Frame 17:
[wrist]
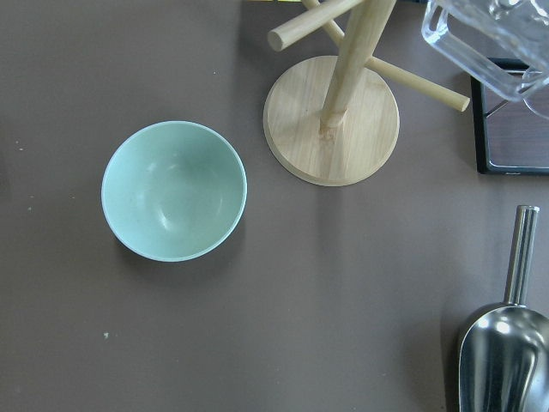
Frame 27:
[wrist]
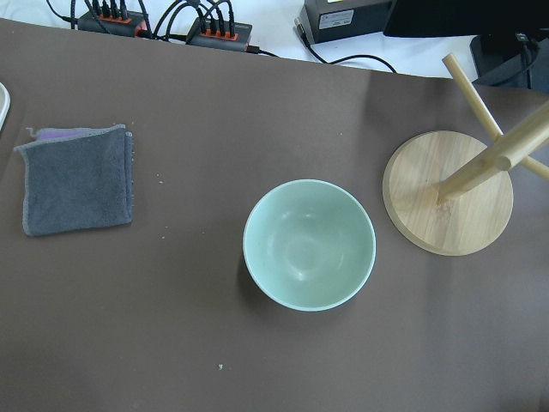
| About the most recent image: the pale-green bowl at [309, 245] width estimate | 134 mm. |
